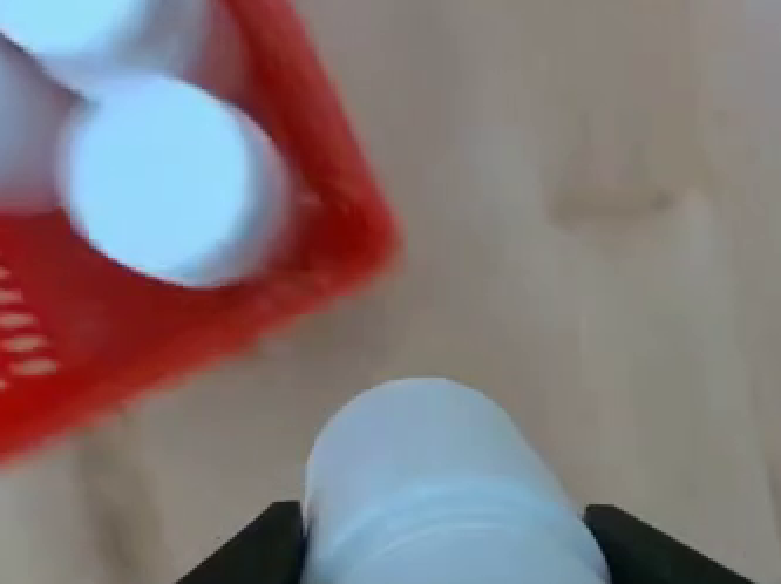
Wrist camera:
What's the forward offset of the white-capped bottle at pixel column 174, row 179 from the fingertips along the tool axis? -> 54 mm.
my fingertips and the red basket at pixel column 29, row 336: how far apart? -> 143 mm.
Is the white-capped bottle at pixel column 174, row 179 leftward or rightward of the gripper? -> Left.
